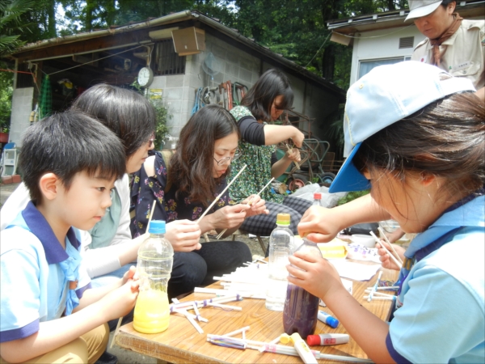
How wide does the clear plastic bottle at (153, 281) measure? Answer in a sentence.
I'd say 2.1in.
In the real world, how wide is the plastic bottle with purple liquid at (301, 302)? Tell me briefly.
2.1in, roughly.
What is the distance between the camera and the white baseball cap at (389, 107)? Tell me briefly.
About 30.1in.
